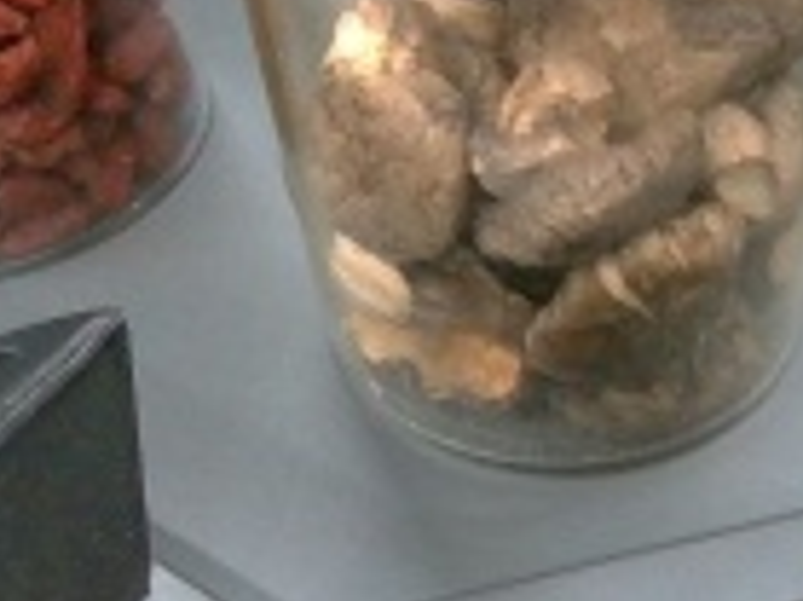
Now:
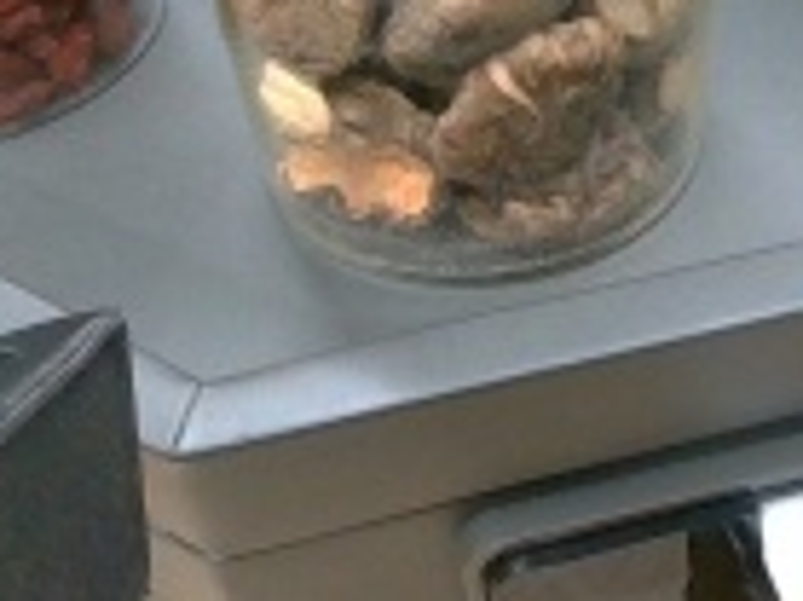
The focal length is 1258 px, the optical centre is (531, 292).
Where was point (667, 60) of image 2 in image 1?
[783, 230]
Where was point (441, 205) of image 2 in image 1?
[530, 391]
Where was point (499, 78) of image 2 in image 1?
[610, 280]
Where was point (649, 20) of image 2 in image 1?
[771, 198]
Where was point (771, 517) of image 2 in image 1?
out of view
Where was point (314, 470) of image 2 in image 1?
out of view
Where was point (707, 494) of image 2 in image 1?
out of view
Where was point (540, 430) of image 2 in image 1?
out of view
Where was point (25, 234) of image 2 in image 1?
hidden
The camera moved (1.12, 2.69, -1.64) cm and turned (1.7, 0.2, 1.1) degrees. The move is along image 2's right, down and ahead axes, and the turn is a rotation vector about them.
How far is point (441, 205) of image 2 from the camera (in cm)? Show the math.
In image 1: (530, 391)
Lens distortion: small
Without the rotation = (530, 391) rotated by (-1.7, -0.2, -1.1) degrees = (528, 429)
Shift in y = 429 − 205 = 224 px
Pixels from centre = 429 − 292 = 137 px
Depth = (focal length × move down − pixels from centre × move ahead) / shift = (1258 × 2.69 − 137 × (-1.64)) / 224 = (3384.02 − (-224.68)) / 224 = 3608.7 / 224 = 16.1 cm
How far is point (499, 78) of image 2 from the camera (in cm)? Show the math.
In image 1: (610, 280)
Lens distortion: small
Without the rotation = (610, 280) rotated by (-1.7, -0.2, -1.1) degrees = (606, 316)
Shift in y = 316 − 78 = 238 px
Pixels from centre = 316 − 292 = 24 px
Depth = (focal length × move down − pixels from centre × move ahead) / shift = (1258 × 2.69 − 24 × (-1.64)) / 238 = (3384.02 − (-39.36)) / 238 = 3423.38 / 238 = 14.4 cm
